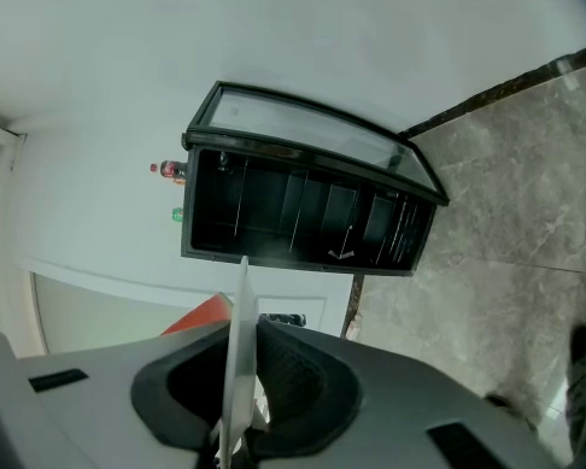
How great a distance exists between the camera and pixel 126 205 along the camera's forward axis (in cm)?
66.7

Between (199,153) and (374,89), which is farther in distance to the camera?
(374,89)

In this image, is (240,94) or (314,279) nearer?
(240,94)

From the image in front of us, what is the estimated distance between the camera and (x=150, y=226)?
0.73 m

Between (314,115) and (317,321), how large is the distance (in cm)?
114.8

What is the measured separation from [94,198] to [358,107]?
4.577 ft

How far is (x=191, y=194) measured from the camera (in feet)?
1.57

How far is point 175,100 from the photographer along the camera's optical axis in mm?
604

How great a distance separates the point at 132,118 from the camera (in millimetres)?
586

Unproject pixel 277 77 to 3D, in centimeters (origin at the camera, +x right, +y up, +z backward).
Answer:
(-3.1, 59.9, -57.1)

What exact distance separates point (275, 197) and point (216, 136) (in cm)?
46.3

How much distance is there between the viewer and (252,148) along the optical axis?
1.511 feet

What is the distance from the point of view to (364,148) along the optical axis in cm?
75.0

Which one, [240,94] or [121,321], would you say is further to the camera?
[121,321]

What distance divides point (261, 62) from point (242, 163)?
0.38 meters

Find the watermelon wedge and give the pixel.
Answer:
(198, 317)

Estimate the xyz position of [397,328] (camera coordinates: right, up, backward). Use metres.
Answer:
(0.592, -0.510, -0.917)

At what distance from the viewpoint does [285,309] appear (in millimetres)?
1056
